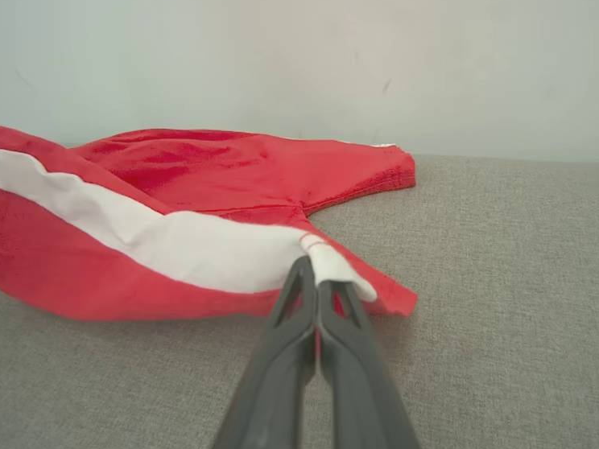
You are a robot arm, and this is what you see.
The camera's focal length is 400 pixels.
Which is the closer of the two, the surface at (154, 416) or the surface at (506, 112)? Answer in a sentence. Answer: The surface at (154, 416) is in front.
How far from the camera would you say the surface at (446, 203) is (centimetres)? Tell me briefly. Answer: 26.9 centimeters or so.
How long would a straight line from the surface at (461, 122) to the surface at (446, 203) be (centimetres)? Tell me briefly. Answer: roughly 21.3 centimeters
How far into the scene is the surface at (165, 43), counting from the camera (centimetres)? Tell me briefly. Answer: Estimated at 50.0 centimeters.
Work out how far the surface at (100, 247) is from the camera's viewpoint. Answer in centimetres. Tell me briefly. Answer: Somewhere near 21.3 centimeters.
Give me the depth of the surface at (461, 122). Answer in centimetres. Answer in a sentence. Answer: It's 43.7 centimeters away.
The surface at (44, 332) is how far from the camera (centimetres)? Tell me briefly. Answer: 23.5 centimeters from the camera.
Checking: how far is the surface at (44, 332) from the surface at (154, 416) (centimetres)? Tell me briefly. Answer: Around 9.7 centimeters.
